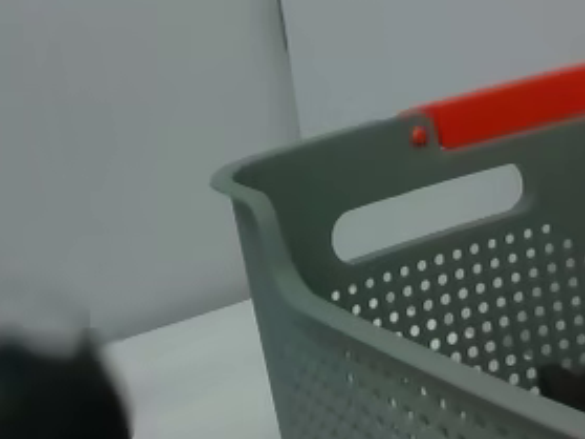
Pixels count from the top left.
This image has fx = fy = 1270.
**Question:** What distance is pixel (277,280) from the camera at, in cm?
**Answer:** 50.2 cm

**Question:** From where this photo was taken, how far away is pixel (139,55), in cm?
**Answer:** 94.1 cm

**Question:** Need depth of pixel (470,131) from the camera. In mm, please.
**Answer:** 634 mm

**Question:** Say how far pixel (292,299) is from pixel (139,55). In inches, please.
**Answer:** 19.2 in

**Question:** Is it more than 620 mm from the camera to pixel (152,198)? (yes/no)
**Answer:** yes

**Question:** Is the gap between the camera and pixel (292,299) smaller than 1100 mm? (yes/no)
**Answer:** yes

